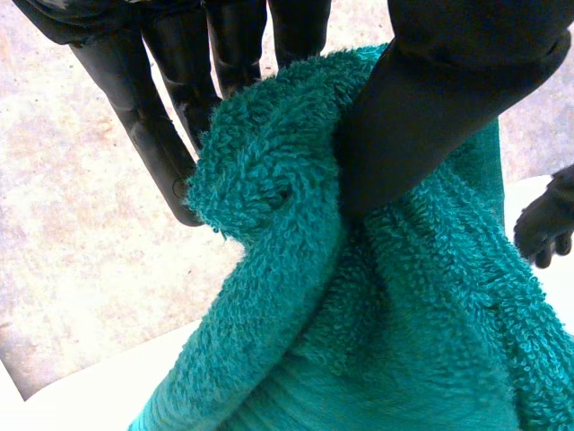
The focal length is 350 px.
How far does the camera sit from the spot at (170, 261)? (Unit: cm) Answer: 68.9 cm
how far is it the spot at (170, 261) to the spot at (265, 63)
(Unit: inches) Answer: 17.1 in
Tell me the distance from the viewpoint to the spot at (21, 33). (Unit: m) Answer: 0.584 m
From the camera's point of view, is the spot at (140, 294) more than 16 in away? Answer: yes
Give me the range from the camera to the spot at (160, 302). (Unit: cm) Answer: 69.3 cm
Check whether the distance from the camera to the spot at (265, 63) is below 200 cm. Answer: yes
